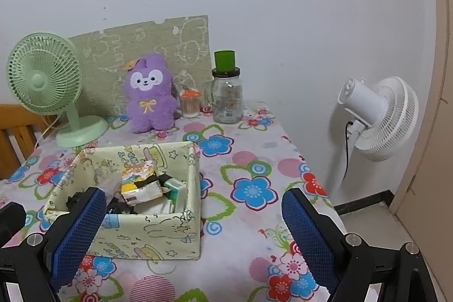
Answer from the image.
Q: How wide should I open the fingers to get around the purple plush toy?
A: 12.5cm
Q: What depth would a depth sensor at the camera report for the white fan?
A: 53.4cm
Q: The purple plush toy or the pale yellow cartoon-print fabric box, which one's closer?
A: the pale yellow cartoon-print fabric box
